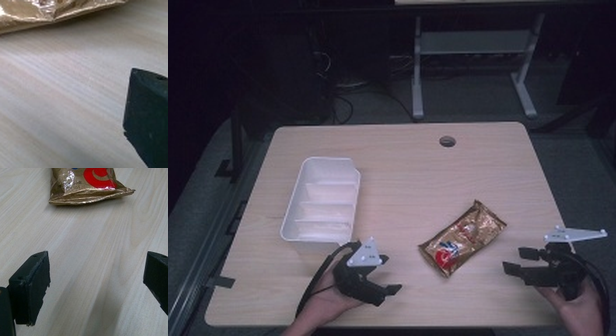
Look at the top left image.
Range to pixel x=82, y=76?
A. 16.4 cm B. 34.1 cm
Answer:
A
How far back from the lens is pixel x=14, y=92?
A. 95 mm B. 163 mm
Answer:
B
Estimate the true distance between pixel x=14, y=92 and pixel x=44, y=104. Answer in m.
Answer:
0.020 m.
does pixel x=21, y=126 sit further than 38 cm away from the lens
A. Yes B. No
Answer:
B
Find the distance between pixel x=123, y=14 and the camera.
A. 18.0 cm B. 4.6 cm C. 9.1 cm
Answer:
A
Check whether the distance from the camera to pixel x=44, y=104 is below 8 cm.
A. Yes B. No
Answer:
B
